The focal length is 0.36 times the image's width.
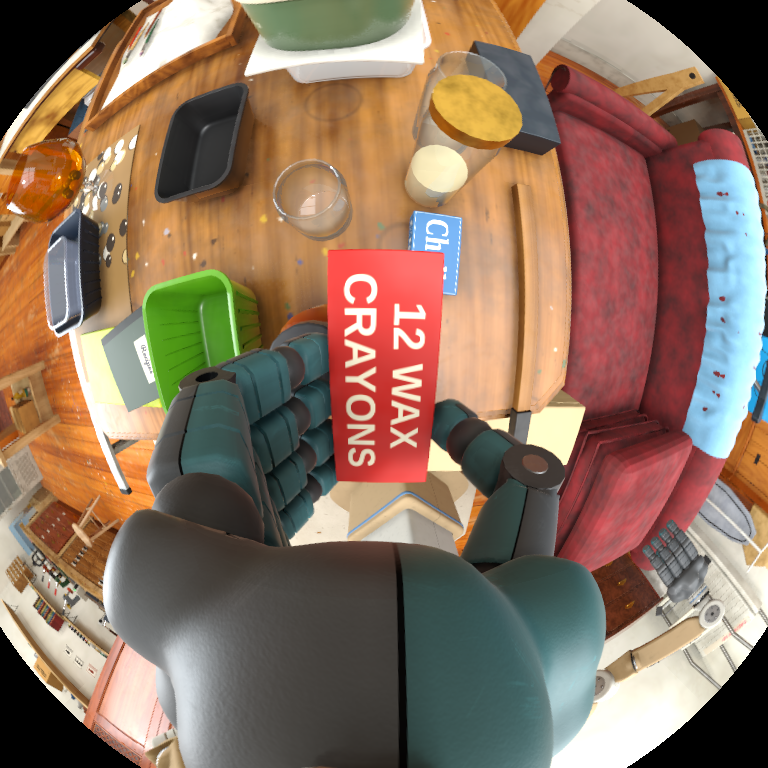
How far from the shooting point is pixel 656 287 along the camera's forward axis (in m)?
0.678

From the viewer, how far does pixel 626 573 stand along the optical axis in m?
1.149

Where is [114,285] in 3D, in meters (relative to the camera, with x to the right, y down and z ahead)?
(-0.482, -0.176, 0.296)

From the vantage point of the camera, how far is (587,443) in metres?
0.708

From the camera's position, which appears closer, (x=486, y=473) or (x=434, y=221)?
(x=486, y=473)

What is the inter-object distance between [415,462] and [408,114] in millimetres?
437

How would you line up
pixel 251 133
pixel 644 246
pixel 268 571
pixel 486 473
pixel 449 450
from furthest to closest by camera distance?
pixel 644 246
pixel 251 133
pixel 449 450
pixel 486 473
pixel 268 571

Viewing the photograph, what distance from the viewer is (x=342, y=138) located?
0.863 ft

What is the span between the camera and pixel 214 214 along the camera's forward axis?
28.7 cm

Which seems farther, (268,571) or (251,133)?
(251,133)

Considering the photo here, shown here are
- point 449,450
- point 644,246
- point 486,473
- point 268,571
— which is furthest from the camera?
point 644,246

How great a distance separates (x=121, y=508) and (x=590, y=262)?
3569 millimetres

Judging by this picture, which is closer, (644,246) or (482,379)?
(482,379)

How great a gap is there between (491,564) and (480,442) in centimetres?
6.7

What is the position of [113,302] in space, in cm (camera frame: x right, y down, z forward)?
(-49.0, -14.8, 30.6)

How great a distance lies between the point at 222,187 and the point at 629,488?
109.3cm

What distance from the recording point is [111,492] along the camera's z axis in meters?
1.435

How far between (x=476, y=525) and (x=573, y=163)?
1084 millimetres

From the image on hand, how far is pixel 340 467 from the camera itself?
0.547ft

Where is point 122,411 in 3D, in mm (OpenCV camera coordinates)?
(-541, 57, 380)

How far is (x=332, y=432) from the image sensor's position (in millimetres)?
167

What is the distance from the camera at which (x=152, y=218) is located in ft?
0.892

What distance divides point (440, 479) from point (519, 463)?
3.669 ft
